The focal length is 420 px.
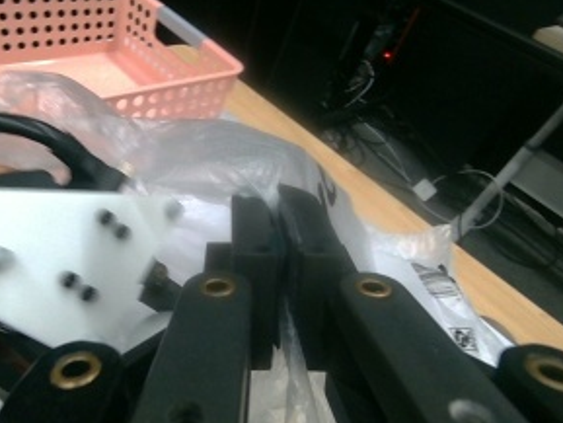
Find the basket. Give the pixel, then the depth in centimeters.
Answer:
(184, 67), 44.4 centimeters

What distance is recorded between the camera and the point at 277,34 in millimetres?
1437

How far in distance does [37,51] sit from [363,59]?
5.147 feet

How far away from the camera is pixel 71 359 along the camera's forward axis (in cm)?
5.7

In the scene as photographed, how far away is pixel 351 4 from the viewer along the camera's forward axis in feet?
4.87

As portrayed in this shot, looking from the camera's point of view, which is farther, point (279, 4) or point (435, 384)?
point (279, 4)

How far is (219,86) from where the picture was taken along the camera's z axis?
1.276ft

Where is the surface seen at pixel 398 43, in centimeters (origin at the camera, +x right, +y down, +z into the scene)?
(50.9, -74.0, 192.0)

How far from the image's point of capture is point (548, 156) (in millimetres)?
1459

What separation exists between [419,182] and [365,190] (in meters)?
1.41

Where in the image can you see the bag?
(215,164)

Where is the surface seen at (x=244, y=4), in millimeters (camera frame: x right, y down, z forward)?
(-116, -639, 1295)

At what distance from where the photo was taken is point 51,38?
0.44 m

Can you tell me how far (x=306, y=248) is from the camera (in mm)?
83

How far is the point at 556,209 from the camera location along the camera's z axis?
4.903ft

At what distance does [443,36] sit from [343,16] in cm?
48.8

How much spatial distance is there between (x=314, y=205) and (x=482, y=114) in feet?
5.61

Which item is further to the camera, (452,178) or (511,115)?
(452,178)

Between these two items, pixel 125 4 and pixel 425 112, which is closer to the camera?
pixel 125 4
